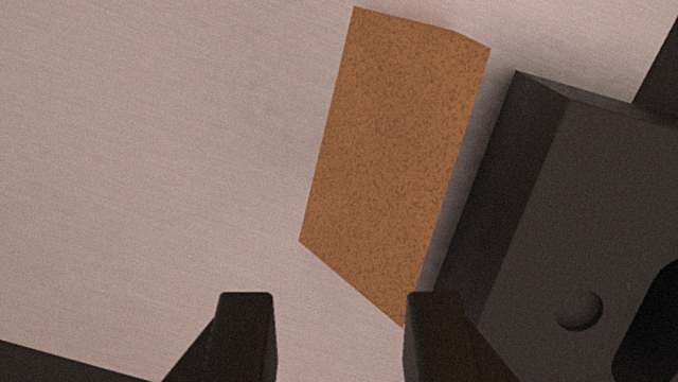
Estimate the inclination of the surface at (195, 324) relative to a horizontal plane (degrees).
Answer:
0
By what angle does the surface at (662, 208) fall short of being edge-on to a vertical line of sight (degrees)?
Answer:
90
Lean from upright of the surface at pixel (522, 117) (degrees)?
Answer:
0
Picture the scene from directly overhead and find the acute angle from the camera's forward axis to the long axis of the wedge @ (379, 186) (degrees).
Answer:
17
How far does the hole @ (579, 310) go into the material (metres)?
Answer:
0.004
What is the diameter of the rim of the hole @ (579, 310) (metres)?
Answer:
0.019
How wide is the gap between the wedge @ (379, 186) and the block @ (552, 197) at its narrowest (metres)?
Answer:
0.027
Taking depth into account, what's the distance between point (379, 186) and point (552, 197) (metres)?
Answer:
0.068
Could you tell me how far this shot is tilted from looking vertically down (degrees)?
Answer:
20
